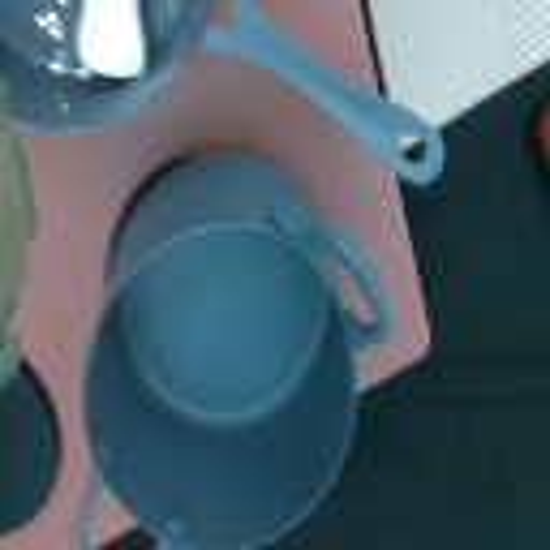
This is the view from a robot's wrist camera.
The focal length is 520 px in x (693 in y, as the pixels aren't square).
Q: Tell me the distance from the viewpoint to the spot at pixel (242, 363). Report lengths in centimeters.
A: 27.8
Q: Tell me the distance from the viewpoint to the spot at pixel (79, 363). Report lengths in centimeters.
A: 29.5
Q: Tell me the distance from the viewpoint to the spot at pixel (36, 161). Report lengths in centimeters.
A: 26.2
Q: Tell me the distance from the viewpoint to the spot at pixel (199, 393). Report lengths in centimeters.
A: 28.3
